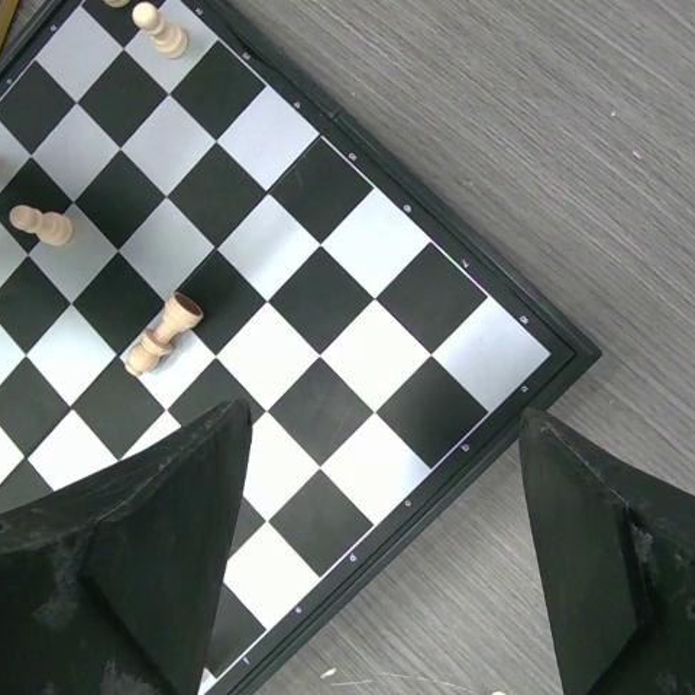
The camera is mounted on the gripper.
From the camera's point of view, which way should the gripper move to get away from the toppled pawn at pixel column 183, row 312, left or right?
right

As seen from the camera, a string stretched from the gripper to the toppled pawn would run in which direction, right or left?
left

